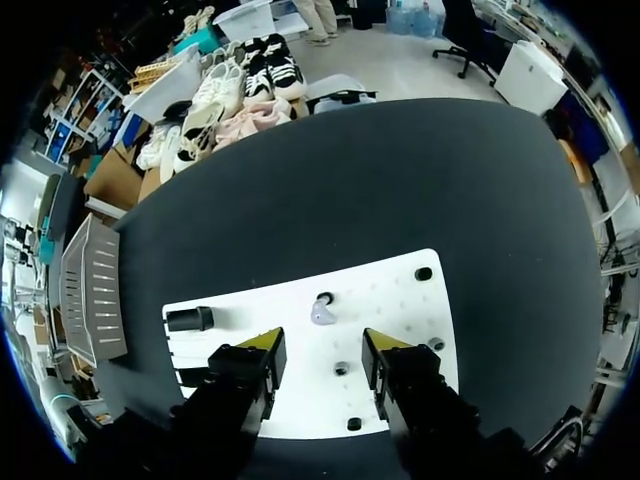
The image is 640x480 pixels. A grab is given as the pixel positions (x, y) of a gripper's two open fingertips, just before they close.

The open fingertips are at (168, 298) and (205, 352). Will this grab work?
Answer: Yes

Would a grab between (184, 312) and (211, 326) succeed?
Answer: No

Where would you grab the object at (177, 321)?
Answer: [[191, 298], [198, 339]]

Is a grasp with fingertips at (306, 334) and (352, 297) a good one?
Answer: Yes

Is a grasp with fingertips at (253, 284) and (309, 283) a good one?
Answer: No

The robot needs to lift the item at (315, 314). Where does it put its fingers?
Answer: [[295, 316], [357, 299]]

